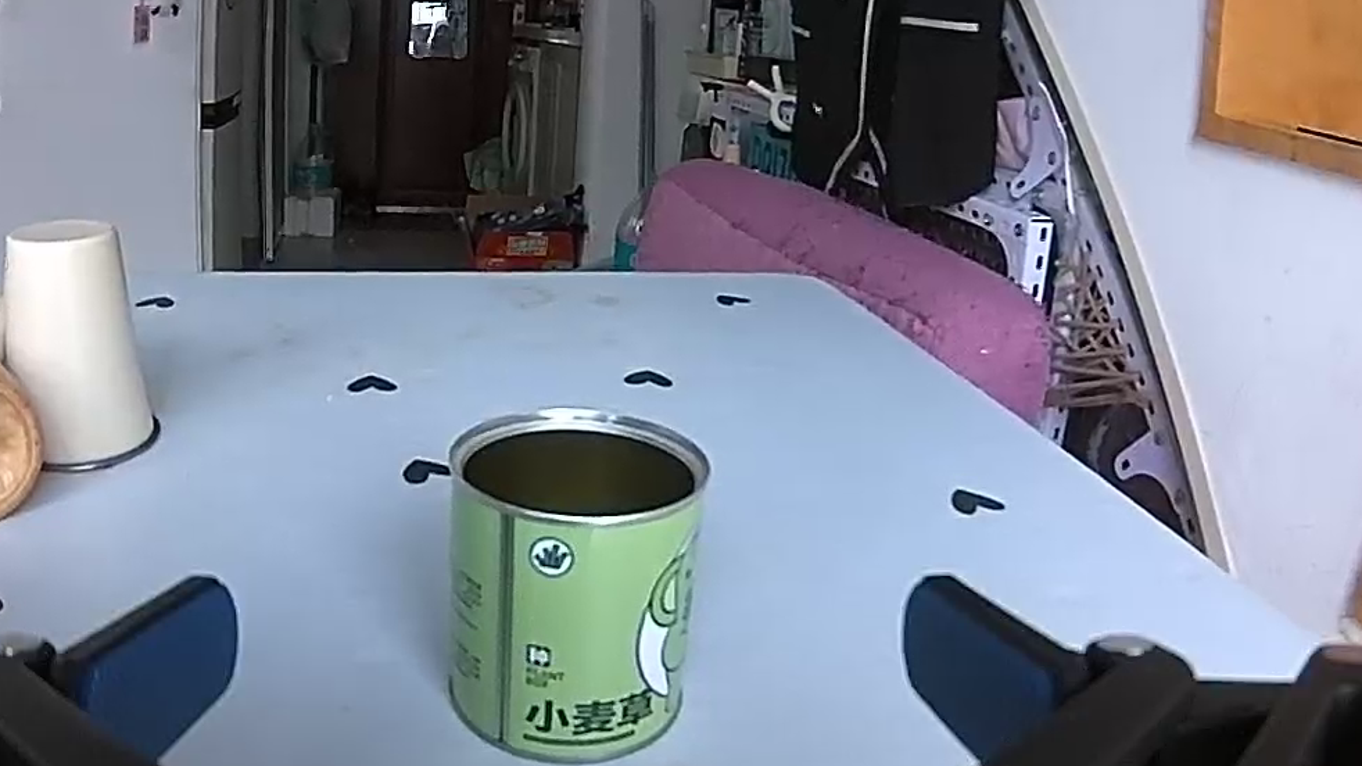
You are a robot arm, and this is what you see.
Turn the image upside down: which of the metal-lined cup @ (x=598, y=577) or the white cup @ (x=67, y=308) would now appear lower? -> the white cup
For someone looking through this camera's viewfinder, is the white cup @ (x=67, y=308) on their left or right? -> left
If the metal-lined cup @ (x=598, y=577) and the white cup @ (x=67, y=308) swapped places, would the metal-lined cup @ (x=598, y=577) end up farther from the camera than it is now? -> yes
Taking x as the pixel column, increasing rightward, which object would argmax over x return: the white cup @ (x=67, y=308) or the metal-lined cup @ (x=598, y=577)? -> the metal-lined cup
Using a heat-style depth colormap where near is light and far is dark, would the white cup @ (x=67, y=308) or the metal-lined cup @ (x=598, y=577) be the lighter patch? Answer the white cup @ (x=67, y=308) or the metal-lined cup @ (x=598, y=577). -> the metal-lined cup
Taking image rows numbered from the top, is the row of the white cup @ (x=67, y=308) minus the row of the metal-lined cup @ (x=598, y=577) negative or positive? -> negative
